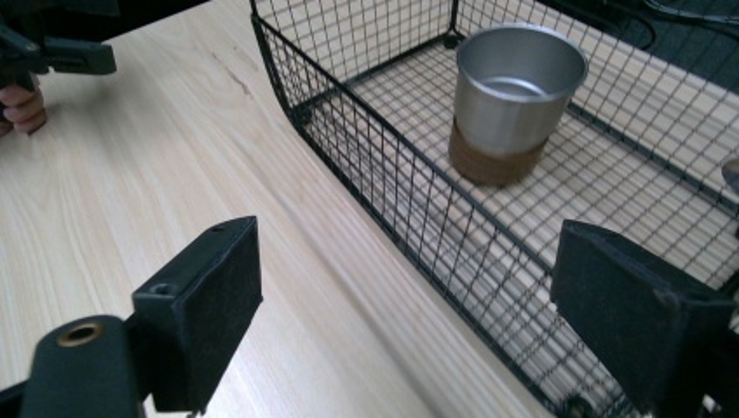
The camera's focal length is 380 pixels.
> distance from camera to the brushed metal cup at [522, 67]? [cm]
27.2 cm from the camera.
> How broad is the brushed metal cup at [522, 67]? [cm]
roughly 6.4 cm
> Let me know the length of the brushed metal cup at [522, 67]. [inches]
It comes to about 4.2 in.
